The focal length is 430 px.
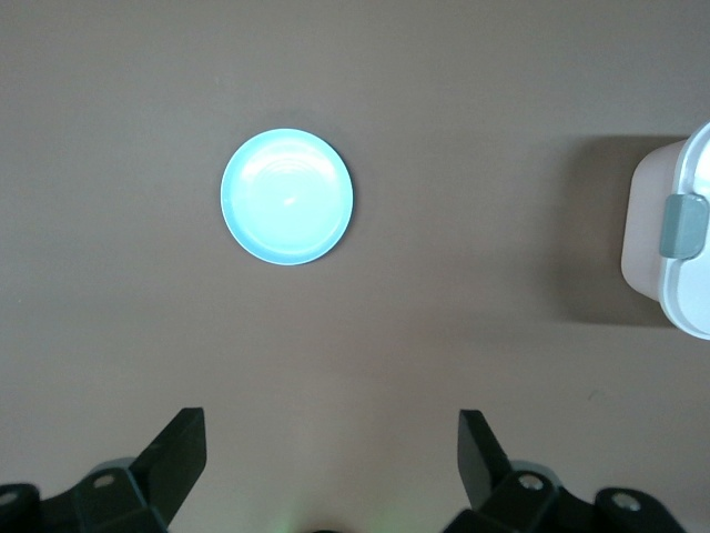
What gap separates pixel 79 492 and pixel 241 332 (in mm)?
559

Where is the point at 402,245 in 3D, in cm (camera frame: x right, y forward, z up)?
(6.2, 61.0, 3.6)

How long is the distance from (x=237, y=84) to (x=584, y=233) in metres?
0.519

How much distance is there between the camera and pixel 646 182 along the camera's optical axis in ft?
1.699

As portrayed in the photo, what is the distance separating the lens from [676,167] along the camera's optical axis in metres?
0.435

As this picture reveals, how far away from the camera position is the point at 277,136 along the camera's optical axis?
1.915ft

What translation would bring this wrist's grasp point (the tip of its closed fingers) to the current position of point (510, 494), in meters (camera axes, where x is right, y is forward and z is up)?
(0.046, -0.063, 0.009)

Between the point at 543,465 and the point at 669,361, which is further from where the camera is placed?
the point at 543,465

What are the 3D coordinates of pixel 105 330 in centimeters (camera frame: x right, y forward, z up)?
(-39.2, 66.3, -9.2)

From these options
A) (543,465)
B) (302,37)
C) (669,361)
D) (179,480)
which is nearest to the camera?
(179,480)

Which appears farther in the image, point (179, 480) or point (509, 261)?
point (509, 261)

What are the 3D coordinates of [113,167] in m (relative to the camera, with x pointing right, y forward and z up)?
(-0.356, 0.620, 0.151)

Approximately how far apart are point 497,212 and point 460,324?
0.548 ft

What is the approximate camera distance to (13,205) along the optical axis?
640 millimetres

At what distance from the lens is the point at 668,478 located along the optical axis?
2.096 feet

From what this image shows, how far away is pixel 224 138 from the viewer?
602mm

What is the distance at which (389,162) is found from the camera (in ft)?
1.943

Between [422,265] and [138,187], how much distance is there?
1.402 feet

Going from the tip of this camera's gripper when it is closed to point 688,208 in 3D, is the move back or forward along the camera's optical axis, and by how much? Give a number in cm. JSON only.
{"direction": "forward", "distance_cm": 26.2}

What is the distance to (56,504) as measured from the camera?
104 mm

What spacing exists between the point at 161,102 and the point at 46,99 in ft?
0.561

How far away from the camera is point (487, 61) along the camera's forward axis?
56.2 cm

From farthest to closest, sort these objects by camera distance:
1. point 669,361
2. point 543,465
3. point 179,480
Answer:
1. point 543,465
2. point 669,361
3. point 179,480

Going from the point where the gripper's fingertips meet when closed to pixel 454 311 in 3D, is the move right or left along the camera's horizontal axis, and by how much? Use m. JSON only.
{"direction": "right", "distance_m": 0.148}

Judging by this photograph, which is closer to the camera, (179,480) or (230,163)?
(179,480)

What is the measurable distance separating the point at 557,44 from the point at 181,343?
675 millimetres

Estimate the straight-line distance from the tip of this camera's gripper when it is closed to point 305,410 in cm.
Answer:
52.5
